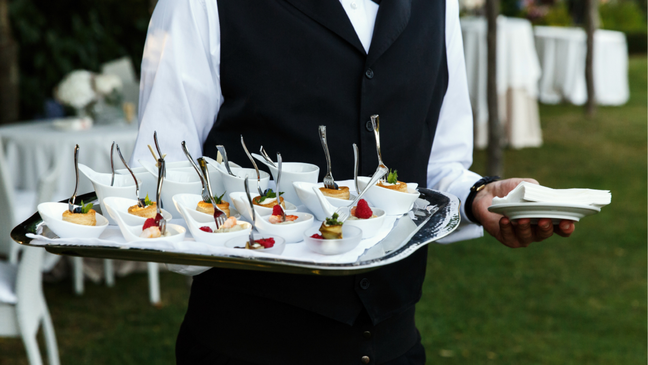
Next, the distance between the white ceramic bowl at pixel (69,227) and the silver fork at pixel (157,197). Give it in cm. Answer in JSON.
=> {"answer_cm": 11.6}
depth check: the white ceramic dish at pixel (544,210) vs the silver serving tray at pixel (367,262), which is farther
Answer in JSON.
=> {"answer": "white ceramic dish"}
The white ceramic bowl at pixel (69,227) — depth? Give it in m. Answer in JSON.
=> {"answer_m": 1.098}
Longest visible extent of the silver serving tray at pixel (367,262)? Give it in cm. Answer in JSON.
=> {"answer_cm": 54.9}
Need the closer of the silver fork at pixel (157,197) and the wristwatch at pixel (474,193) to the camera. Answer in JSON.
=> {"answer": "silver fork"}
